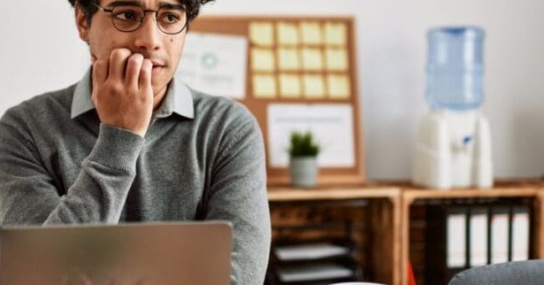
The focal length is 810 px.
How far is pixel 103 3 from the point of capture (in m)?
1.48

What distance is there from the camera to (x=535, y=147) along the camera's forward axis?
3.07m

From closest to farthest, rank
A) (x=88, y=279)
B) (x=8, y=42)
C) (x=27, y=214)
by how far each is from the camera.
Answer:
(x=88, y=279)
(x=27, y=214)
(x=8, y=42)

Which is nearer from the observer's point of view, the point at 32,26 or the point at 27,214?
the point at 27,214

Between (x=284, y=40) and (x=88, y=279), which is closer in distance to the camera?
(x=88, y=279)

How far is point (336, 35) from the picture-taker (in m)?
2.81

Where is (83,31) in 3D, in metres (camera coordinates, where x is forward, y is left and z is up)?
(1.58, 0.37, 0.22)

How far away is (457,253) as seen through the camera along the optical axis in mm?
2699

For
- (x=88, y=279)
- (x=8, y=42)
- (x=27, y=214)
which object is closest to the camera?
(x=88, y=279)

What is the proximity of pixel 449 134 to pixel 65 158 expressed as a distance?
60.3 inches

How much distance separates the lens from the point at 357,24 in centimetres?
289

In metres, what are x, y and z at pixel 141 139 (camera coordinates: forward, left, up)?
(1.40, 0.23, 0.01)

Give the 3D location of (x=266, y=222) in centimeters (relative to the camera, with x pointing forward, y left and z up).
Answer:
(148, 1, -15)

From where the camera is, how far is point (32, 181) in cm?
145

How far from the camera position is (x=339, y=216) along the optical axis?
2875 mm

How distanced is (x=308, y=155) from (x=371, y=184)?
0.93 feet

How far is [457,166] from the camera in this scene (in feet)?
8.90

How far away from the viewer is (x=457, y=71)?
2.85 metres

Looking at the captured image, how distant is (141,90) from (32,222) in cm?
29

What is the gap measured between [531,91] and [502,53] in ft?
0.60

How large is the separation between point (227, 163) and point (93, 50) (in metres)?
0.33

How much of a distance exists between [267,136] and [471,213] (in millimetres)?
720

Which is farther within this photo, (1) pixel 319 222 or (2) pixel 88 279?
(1) pixel 319 222
